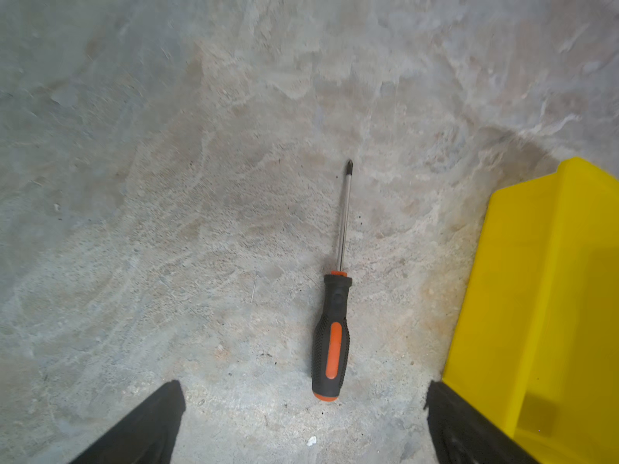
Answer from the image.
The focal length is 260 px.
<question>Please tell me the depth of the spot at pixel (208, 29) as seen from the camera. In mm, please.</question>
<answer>224 mm</answer>
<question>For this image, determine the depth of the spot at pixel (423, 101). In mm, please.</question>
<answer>273 mm</answer>
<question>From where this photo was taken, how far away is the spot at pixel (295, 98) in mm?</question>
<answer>239 mm</answer>
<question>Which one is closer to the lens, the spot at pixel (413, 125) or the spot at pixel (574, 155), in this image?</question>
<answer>the spot at pixel (413, 125)</answer>
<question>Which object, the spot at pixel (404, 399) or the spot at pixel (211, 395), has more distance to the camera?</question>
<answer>the spot at pixel (404, 399)</answer>
